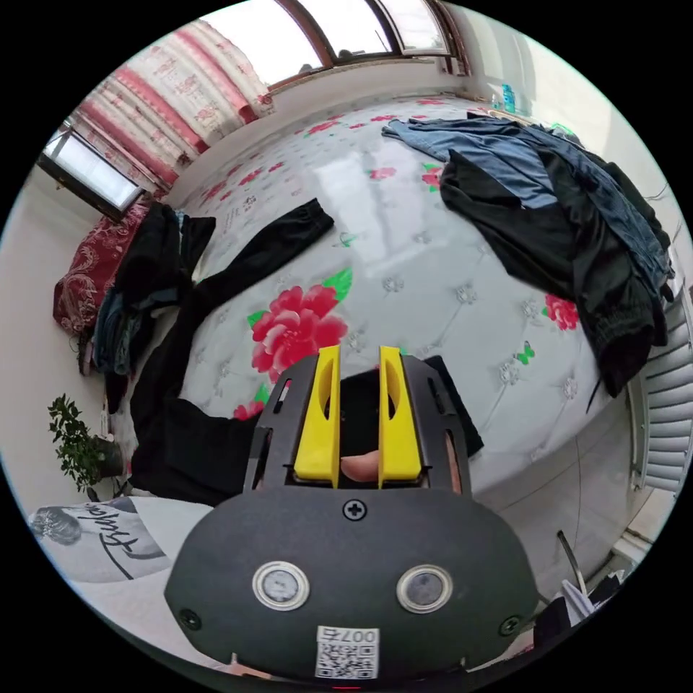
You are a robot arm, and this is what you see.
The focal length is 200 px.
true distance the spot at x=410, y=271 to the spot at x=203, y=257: 73.5 centimeters.
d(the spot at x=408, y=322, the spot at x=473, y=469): 23.2 centimeters.
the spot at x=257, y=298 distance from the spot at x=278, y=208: 33.6 centimeters.
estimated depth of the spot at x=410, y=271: 31.8 centimeters.
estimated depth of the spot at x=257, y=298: 41.7 centimeters.
